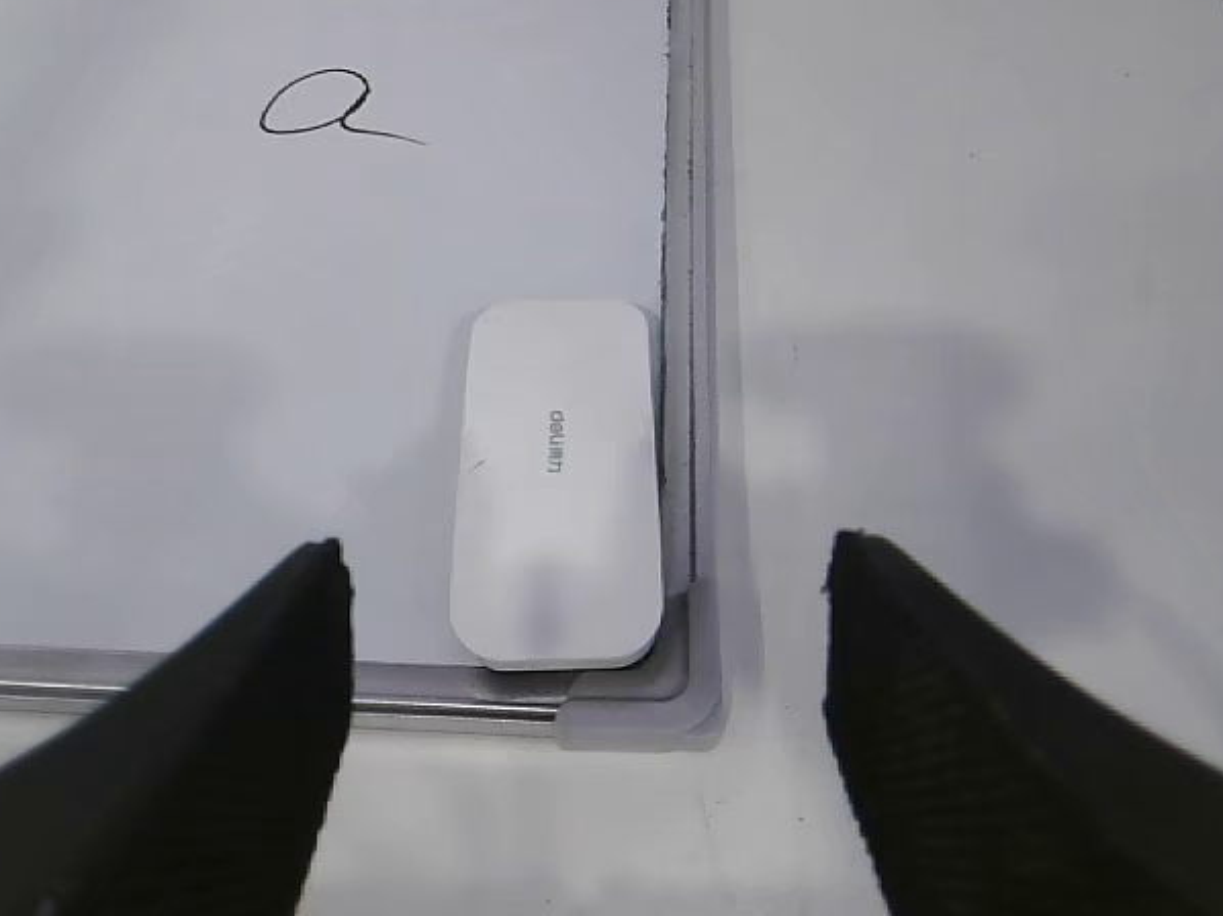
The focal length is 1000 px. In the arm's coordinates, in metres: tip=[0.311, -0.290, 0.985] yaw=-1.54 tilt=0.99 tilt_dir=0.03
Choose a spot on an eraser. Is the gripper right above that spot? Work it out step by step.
Eraser: pixel (555, 481)
Where the gripper would land: (574, 851)
Error right in the image ≈ -0.007 m
Error up in the image ≈ 0.108 m
Image right, in the arm's axes = (cos(yaw), sin(yaw)) = (cos(-1.54), sin(-1.54)) = (0.031, -1.000)
Image up, in the arm's axes = (-sin(yaw), cos(yaw)) = (1.000, 0.031)
Move = error right · image right + error up · image up = -0.007 · (0.031, -1.000) + 0.108 · (1.000, 0.031) = (0.108, 0.010) m
Goal = tip + move = (0.311, -0.290) + (0.108, 0.010) = (0.419, -0.280) m
Distance to move = √(0.108² + 0.010²) = 0.108 m
Lined up (within 0.02 m)? 0.108 ≥ 0.02, so no
